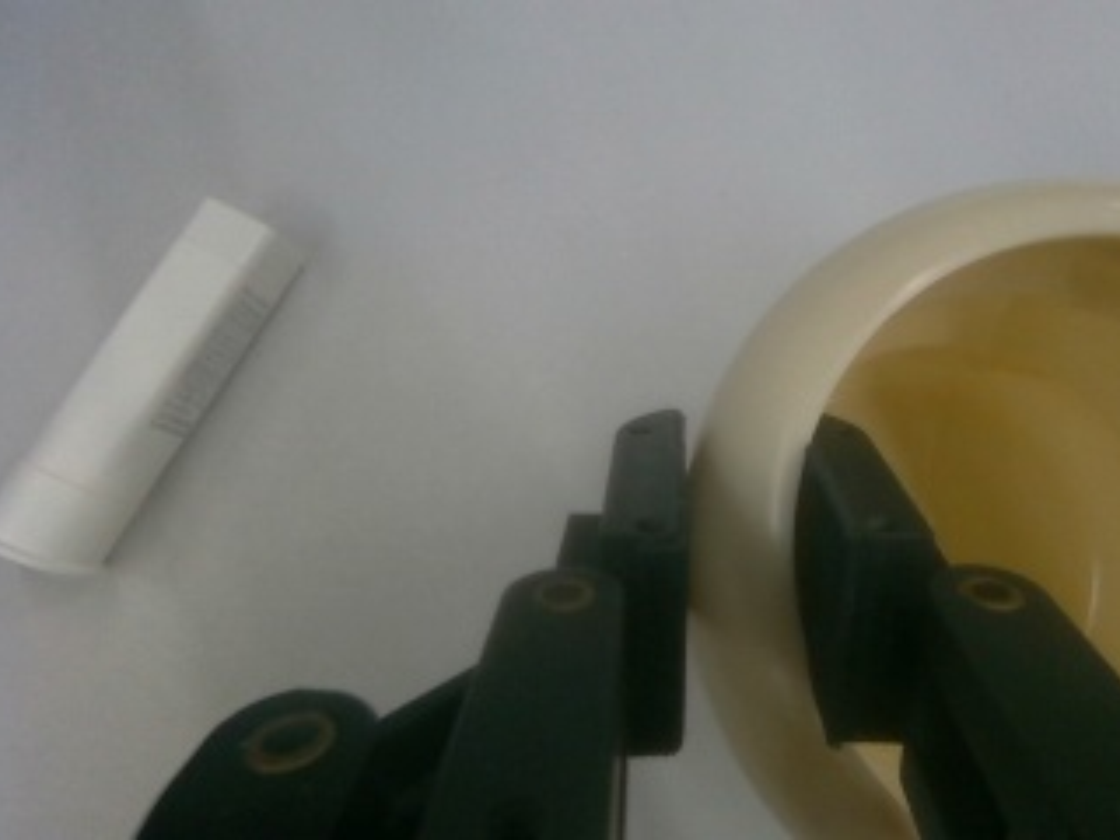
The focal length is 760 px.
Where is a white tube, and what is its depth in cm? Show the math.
Location: (141, 383)
Edges: (24, 564), (261, 226)
Size in pixels = √((261 − 24)² + (564 − 226)²) = 413 px
True size ≈ 8.8 cm
Depth = focal length × true size / size in pixels = 760 × 8.8 / 413 = 16.2 cm
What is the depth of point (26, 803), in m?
0.174
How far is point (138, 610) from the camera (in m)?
0.182
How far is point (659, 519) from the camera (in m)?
0.074
